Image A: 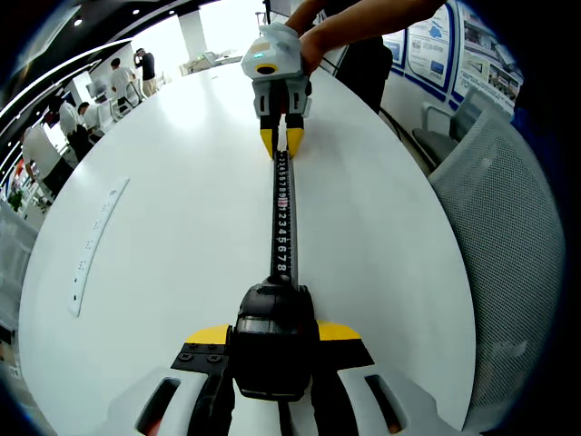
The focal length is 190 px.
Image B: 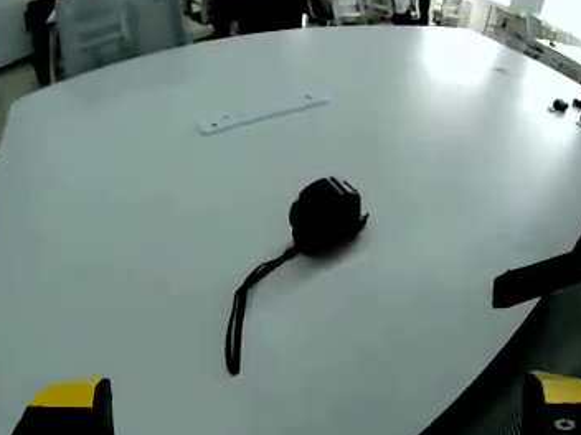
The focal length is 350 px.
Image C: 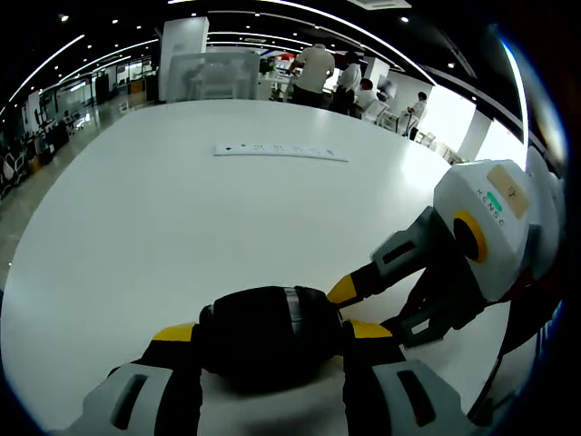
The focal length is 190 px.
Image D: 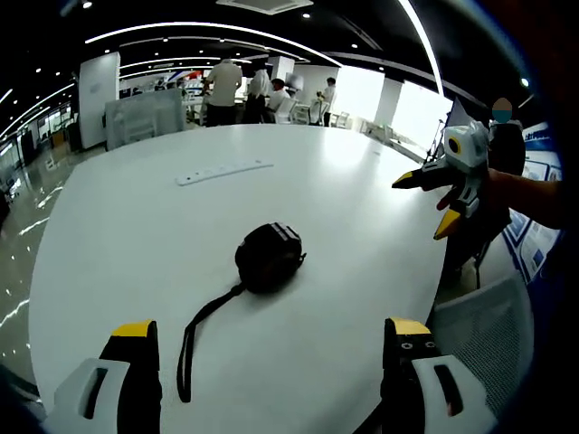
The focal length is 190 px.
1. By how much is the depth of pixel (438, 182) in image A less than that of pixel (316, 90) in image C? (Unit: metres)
2.241 metres.
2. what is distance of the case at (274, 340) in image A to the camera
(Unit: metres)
About 0.081 metres.
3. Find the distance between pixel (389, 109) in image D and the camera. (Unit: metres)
About 3.607 metres.
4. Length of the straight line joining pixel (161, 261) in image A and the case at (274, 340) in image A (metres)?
About 0.187 metres.
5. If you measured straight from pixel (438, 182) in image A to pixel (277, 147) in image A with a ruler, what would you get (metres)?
About 0.283 metres.
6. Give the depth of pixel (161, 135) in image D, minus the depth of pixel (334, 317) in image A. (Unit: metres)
0.625 metres.
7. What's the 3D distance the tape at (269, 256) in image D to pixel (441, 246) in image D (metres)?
About 0.517 metres.
